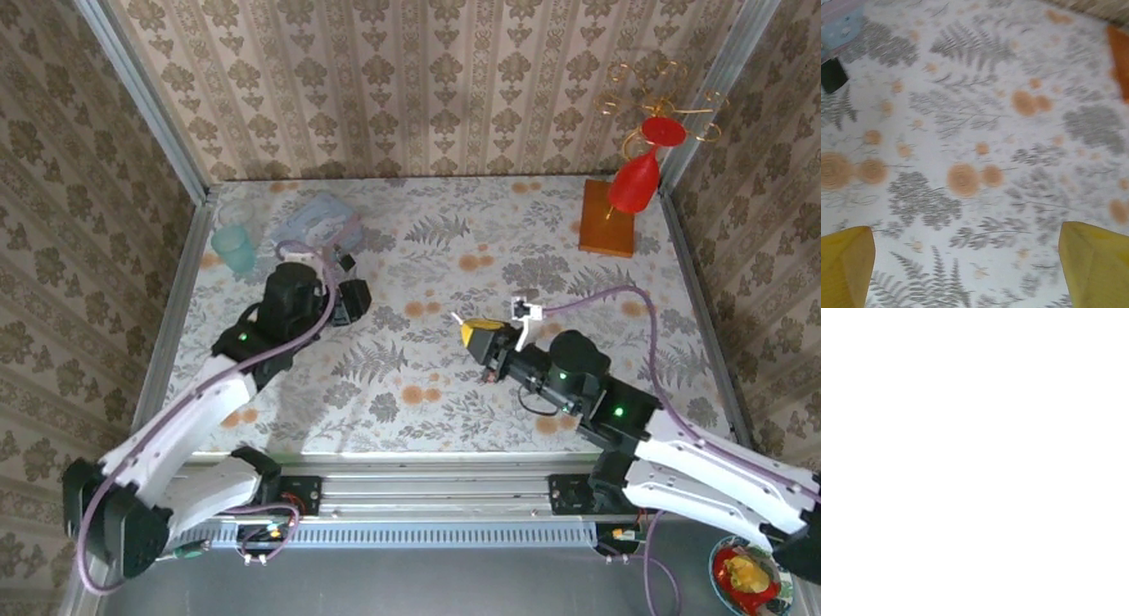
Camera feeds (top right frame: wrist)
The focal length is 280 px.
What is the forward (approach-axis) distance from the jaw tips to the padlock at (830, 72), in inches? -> 9.2 in
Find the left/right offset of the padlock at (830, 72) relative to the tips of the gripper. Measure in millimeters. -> left 145 mm
